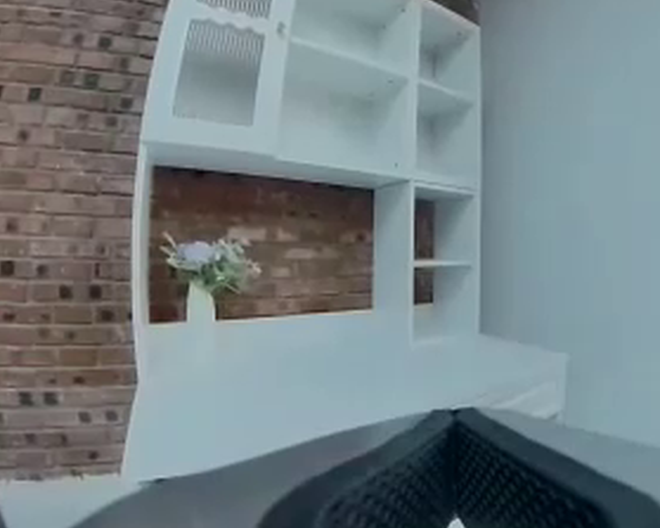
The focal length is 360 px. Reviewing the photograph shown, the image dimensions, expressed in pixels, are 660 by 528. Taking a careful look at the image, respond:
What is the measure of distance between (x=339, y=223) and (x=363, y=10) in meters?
0.79

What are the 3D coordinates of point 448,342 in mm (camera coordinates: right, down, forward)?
(371, 260, 1104)

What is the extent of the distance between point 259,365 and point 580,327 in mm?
1076

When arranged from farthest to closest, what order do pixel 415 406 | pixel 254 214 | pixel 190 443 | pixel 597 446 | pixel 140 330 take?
1. pixel 254 214
2. pixel 140 330
3. pixel 415 406
4. pixel 190 443
5. pixel 597 446

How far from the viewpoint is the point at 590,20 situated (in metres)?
0.95

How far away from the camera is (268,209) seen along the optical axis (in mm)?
1207

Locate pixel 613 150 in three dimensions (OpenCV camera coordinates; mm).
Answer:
(952, -394, 928)

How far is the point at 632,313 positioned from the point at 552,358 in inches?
14.69

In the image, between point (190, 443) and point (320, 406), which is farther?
point (320, 406)

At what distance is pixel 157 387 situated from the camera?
774 mm

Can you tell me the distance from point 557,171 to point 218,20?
1.23 m

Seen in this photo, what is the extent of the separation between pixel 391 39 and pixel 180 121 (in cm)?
80.5

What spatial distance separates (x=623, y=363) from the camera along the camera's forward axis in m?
0.91

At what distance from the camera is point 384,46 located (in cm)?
117.8

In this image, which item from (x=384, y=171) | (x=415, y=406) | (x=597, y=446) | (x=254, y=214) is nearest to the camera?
(x=597, y=446)

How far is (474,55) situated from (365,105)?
46.9 centimetres

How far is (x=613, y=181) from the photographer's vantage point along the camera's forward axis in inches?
36.86

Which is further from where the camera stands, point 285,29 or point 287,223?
point 287,223

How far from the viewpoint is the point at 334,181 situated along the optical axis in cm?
118.3

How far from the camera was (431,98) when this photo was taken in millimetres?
1146

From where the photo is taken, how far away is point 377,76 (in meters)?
1.04

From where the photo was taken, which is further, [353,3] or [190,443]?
[353,3]

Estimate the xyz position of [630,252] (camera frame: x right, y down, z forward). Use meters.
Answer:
(0.964, -0.025, 0.893)
